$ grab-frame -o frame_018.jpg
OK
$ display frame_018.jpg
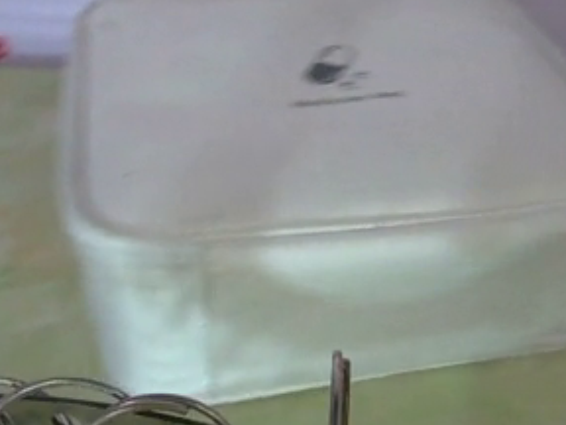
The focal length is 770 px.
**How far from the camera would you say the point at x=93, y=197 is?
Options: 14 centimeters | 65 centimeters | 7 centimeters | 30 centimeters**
30 centimeters

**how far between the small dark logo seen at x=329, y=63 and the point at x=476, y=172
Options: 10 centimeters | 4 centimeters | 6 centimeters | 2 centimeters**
10 centimeters

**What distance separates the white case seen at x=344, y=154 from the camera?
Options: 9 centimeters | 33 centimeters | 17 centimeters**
33 centimeters

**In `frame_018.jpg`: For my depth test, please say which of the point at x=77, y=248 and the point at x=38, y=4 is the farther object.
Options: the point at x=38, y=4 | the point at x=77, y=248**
the point at x=38, y=4

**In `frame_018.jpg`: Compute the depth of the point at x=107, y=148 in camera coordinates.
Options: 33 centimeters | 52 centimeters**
33 centimeters

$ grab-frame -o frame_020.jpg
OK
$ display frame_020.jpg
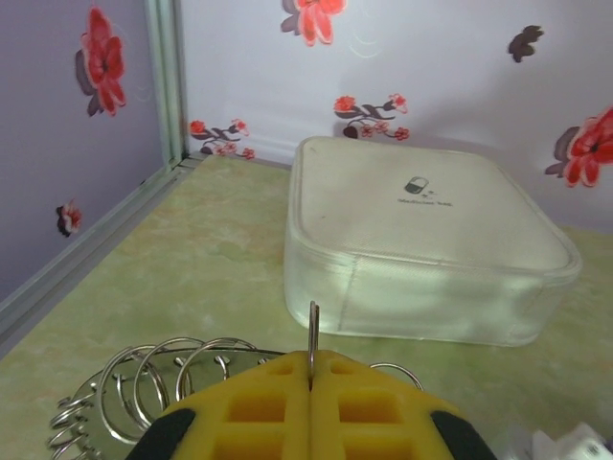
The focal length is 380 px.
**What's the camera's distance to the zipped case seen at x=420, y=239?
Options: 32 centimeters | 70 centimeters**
32 centimeters

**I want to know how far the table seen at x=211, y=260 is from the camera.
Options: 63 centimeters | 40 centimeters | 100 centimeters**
40 centimeters

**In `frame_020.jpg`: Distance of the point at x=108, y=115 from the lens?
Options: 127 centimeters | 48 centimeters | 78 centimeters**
48 centimeters

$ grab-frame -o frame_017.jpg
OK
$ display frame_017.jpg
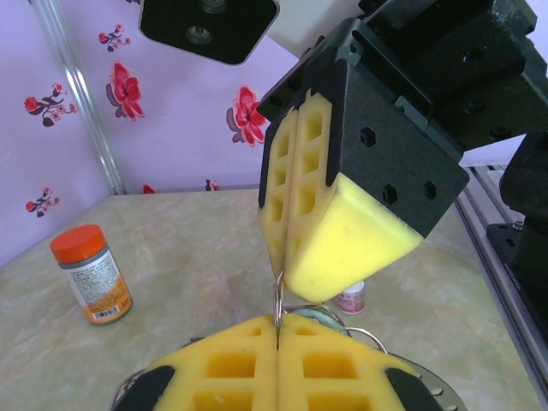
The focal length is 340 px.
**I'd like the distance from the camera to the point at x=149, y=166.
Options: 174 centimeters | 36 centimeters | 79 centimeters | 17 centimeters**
79 centimeters

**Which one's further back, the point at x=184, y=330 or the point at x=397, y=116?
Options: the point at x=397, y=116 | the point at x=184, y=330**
the point at x=184, y=330

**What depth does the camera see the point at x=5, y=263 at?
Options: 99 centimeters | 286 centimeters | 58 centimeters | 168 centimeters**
58 centimeters

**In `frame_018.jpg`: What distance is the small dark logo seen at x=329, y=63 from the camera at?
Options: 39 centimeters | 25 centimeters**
39 centimeters

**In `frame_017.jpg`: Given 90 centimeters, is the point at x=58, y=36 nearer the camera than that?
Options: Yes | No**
Yes

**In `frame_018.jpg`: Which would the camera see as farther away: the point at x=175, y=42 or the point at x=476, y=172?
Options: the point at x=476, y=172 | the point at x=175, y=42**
the point at x=175, y=42

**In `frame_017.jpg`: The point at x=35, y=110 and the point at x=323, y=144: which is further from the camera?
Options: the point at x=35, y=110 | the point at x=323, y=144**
the point at x=35, y=110

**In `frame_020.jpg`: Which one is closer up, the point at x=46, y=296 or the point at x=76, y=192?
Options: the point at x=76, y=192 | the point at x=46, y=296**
the point at x=46, y=296

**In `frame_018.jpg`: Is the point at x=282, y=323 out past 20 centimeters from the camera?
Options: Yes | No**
Yes

